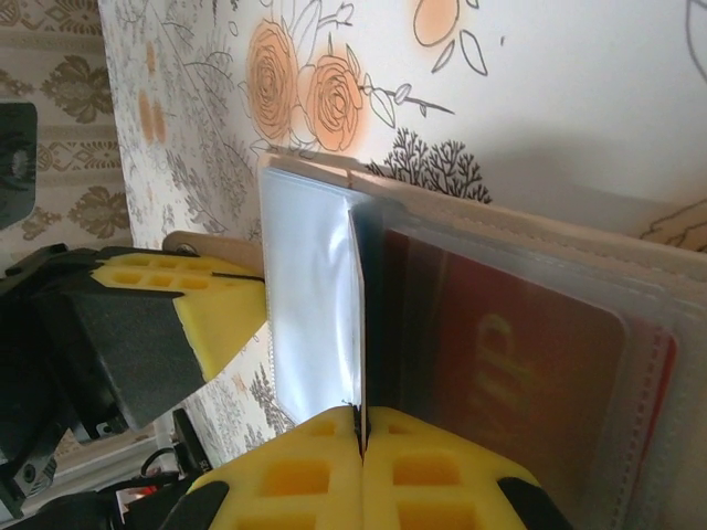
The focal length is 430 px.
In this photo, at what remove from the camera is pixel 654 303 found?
0.212ft

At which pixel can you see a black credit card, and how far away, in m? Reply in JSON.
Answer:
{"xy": [380, 320], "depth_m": 0.117}

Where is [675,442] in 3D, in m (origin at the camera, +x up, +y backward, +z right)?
(-0.027, -0.066, 0.049)

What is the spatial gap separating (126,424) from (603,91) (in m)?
0.181

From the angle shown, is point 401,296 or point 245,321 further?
point 245,321

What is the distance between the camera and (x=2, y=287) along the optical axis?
14.1 cm

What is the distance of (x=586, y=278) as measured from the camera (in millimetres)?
72

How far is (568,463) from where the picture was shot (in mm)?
80

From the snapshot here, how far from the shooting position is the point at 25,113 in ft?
0.488

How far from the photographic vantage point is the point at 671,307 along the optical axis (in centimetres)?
6.3

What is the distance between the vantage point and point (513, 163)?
8.0cm

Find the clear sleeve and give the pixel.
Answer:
(309, 286)

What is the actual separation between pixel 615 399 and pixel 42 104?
1.846 ft

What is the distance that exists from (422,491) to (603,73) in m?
0.067

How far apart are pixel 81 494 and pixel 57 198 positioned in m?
0.324

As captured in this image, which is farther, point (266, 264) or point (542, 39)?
point (266, 264)

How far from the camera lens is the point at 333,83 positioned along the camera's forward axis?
4.77 inches

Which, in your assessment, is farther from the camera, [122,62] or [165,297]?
[122,62]

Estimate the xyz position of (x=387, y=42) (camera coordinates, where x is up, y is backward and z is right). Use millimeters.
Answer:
(52, -101, 7)
